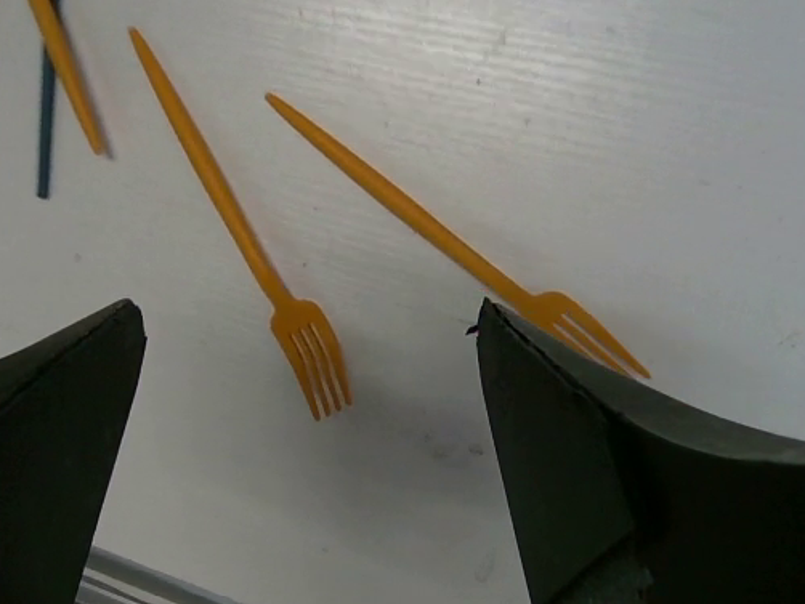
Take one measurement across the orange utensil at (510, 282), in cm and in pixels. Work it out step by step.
Actual size ≈ 15.1 cm
Edges: (314, 147), (647, 376)
Size in pixels = √((647 − 314)² + (376 − 147)²) = 404 px
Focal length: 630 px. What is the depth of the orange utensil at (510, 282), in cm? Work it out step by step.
Depth = focal length × actual size ÷ size in pixels = 630 × 15.1 ÷ 404 = 23.5 cm
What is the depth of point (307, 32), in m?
0.25
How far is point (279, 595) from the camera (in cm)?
28.0
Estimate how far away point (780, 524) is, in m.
0.05
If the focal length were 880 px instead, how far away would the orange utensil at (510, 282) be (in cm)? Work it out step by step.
Depth = focal length × actual size ÷ size in pixels = 880 × 15.1 ÷ 404 = 32.9 cm
